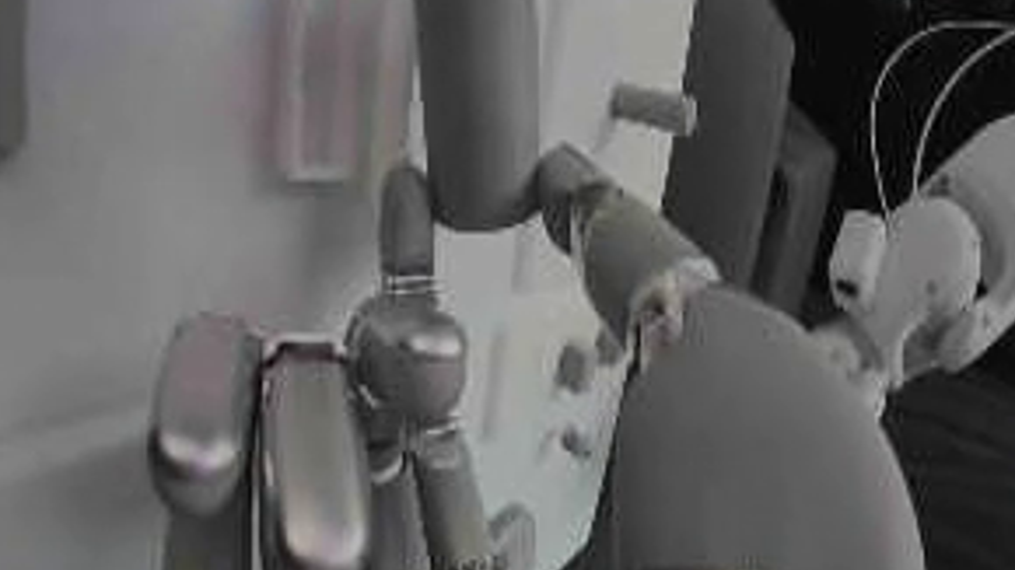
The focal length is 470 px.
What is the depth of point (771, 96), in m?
0.524
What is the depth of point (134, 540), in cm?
11.3
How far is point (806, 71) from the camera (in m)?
2.306
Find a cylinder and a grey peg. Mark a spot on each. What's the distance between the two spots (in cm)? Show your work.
Cylinder: pixel (477, 33), depth ≈ 10.8 cm
Grey peg: pixel (659, 110), depth ≈ 21.3 cm
Gap across the image ≈ 8.6 cm
Depth gap = 21.3 - 10.8 = 10.5 cm
Straight-line distance = √(gap across the image² + depth gap²) = √(8.6² + 10.5²) = 13.6 cm
